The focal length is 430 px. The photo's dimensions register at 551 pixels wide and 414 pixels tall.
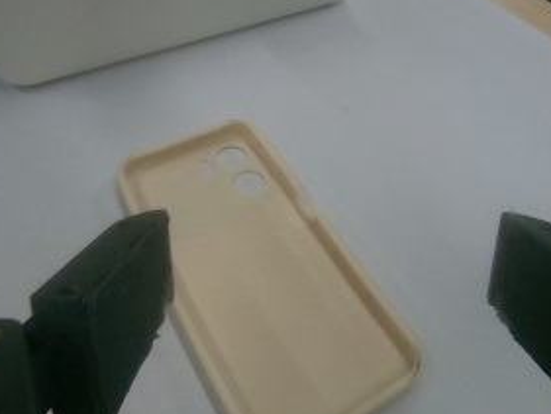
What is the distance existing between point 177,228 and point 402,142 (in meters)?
0.144

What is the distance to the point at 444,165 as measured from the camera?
24.9 centimetres

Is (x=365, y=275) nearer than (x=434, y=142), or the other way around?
(x=365, y=275)

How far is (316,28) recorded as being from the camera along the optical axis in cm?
32.4

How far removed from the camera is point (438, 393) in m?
0.175

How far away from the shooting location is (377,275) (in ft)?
0.676

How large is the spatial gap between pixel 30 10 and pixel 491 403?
296 mm

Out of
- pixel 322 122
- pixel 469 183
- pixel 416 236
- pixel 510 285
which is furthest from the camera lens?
pixel 322 122

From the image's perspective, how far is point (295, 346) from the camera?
184 millimetres

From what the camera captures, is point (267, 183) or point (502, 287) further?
point (267, 183)

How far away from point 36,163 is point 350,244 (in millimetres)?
175

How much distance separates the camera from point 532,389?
17.7 cm

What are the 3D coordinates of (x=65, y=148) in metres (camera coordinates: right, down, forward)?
(-0.118, -0.033, 0.244)

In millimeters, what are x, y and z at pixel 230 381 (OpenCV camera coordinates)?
(-18, 71, 176)

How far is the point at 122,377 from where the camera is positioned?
0.244ft

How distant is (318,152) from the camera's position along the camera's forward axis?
0.823 feet

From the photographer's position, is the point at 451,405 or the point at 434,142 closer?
the point at 451,405

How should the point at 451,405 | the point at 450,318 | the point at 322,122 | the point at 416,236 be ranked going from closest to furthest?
1. the point at 451,405
2. the point at 450,318
3. the point at 416,236
4. the point at 322,122

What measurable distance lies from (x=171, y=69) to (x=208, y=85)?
1.18 inches

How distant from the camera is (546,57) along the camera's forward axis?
32.0 centimetres

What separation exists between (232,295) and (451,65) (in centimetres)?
23.5

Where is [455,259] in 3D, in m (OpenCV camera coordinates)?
(0.092, 0.027, 0.213)

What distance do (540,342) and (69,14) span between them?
0.270 meters
